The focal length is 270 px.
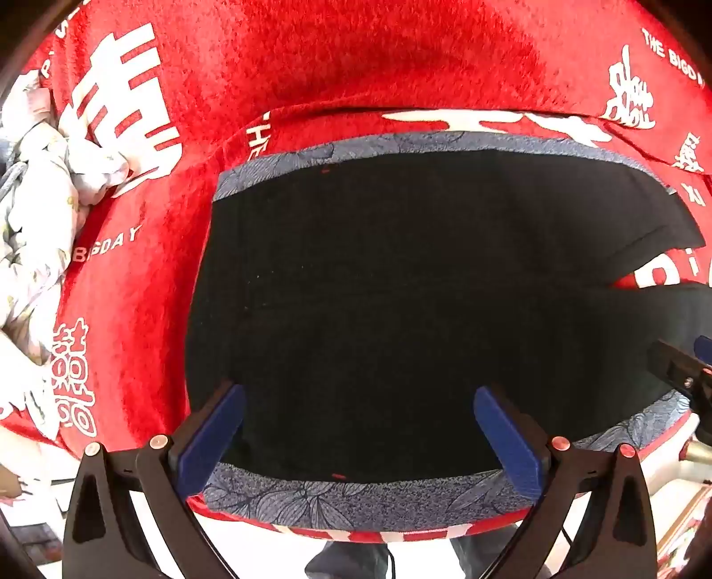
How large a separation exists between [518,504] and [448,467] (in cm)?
7.7

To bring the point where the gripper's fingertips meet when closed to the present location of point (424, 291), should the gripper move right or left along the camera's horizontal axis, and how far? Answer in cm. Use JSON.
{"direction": "right", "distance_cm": 4.2}

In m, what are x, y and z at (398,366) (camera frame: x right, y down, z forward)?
(0.024, 0.036, 0.161)

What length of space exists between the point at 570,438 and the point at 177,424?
0.333 metres

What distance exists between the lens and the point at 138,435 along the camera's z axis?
0.655 feet

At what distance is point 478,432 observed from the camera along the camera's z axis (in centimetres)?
14.7

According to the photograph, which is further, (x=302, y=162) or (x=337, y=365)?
(x=302, y=162)

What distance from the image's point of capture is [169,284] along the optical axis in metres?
0.248

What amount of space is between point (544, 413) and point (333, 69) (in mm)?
372

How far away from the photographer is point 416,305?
0.560 feet

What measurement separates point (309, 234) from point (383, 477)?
0.177 m

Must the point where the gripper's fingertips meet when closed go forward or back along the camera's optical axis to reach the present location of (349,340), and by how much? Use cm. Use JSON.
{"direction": "forward", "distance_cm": 3.8}

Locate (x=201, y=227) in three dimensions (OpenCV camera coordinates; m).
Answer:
(-0.180, -0.090, 0.273)

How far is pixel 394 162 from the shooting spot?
214mm

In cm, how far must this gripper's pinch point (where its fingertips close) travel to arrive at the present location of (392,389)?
3.8

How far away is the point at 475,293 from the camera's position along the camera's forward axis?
0.169 m

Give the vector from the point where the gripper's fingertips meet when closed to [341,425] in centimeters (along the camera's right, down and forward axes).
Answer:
(-1.0, 3.9, 2.8)

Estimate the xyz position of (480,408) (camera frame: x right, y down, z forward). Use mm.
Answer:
(50, 42, 100)

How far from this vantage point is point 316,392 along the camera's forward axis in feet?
0.535

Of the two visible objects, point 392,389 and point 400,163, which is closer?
point 392,389

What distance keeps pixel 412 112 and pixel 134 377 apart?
421 mm

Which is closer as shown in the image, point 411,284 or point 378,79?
point 411,284

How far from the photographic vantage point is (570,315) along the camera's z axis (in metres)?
0.154

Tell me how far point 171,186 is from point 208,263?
0.195 metres

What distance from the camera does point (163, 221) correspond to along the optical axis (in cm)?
27.2
